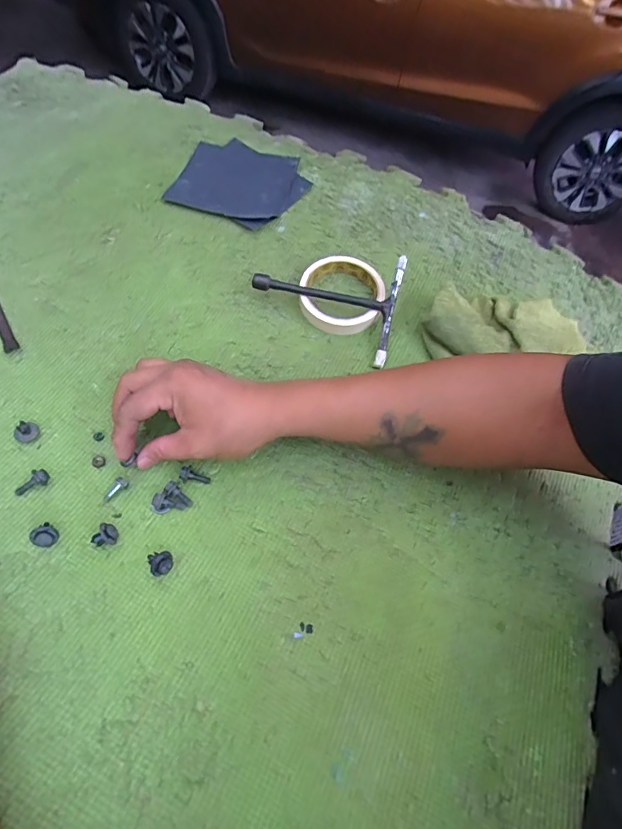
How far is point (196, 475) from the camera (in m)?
0.394
